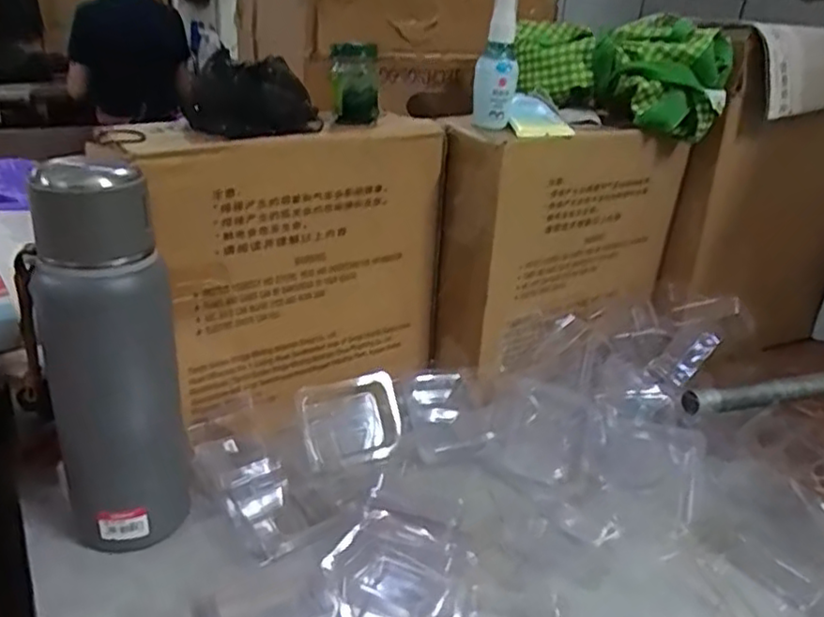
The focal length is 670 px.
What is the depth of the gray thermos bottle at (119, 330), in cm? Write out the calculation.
Endpoints: (78, 156), (139, 549)
Physical size ≈ 26.8 cm
Apparent size = √((139 − 78)² + (549 − 156)²) = 398 px
Distance = focal length × physical size ÷ apparent size = 670 × 26.8 ÷ 398 = 45.1 cm
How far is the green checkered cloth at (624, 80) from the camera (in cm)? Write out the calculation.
Endpoints: (516, 35), (726, 90)
Physical size ≈ 22.7 cm
Apparent size = √((726 − 516)² + (90 − 35)²) = 217 px
Distance = focal length × physical size ÷ apparent size = 670 × 22.7 ÷ 217 = 70.1 cm
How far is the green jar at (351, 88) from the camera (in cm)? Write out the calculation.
Endpoints: (353, 42), (356, 125)
Physical size ≈ 7.2 cm
Apparent size = √((356 − 353)² + (125 − 42)²) = 83 px
Distance = focal length × physical size ÷ apparent size = 670 × 7.2 ÷ 83 = 58.1 cm
